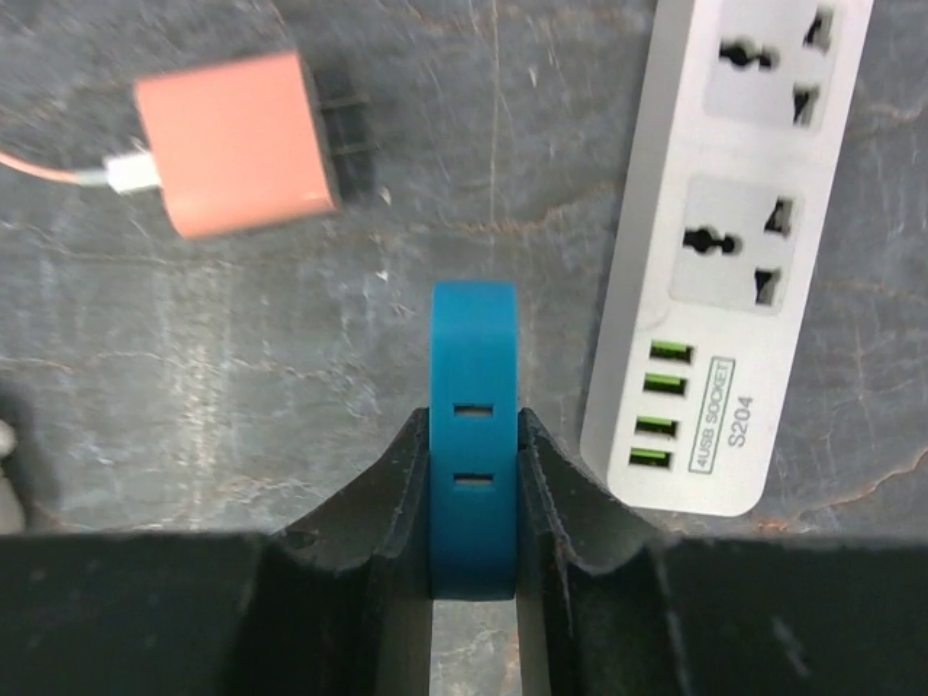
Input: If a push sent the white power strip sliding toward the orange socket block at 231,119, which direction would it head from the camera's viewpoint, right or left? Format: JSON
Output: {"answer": "left"}
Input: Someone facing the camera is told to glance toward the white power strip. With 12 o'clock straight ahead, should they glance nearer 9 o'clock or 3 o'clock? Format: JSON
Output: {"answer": "9 o'clock"}
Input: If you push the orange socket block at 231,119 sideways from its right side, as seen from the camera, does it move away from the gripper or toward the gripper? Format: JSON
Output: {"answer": "away from the gripper"}
